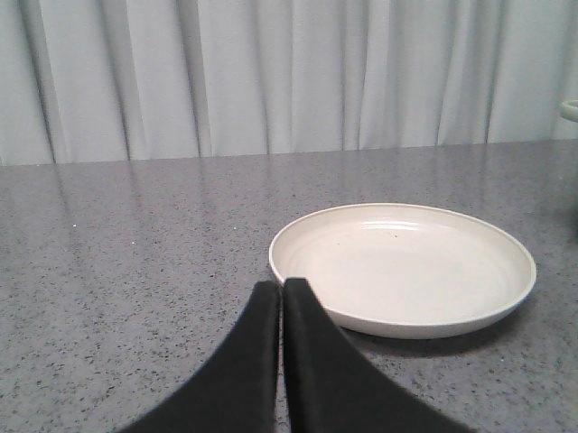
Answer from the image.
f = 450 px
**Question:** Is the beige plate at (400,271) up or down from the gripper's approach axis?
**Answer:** Move the gripper down.

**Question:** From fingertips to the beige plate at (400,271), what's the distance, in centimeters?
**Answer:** The gap is 26.6 centimeters.

